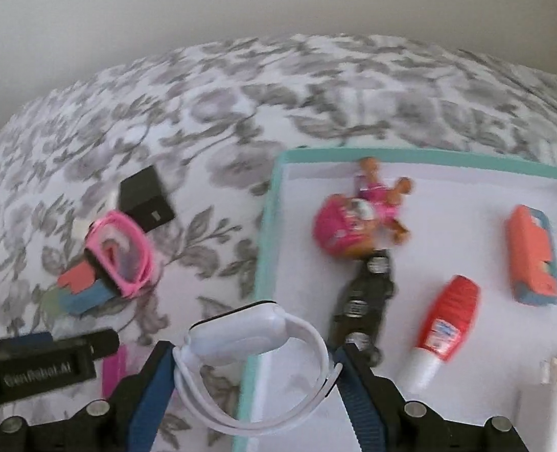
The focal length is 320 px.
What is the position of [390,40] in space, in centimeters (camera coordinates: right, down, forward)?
(16.2, -26.8, 37.2)

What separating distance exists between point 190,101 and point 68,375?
12.82 inches

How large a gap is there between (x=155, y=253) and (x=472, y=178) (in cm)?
26.5

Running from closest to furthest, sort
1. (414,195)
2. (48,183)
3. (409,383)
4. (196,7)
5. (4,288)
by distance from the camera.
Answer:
(409,383) < (414,195) < (4,288) < (48,183) < (196,7)

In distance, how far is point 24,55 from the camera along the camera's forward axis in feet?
1.696

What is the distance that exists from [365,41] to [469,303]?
1.224 feet

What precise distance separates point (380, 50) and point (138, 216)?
1.171 ft

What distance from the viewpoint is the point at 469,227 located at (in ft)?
0.665

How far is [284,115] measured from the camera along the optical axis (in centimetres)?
30.3

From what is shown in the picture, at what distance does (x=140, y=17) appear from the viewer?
45.1 centimetres

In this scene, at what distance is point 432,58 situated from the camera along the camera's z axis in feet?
1.099

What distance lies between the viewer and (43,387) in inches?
3.65

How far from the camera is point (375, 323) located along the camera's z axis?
154 millimetres

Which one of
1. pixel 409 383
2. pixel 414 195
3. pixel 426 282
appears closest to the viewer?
pixel 409 383

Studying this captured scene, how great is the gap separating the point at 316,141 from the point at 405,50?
22.6cm

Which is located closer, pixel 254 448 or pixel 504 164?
pixel 254 448

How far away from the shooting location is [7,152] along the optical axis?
0.460 m

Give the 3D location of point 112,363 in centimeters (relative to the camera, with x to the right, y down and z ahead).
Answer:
(-11.8, 9.6, 18.5)

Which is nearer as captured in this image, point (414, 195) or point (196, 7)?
point (414, 195)

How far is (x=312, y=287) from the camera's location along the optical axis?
0.200 metres

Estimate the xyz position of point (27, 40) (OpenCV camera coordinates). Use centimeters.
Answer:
(-58.6, -48.6, 48.1)

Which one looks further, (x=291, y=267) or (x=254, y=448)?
(x=291, y=267)

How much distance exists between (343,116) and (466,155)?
0.414ft
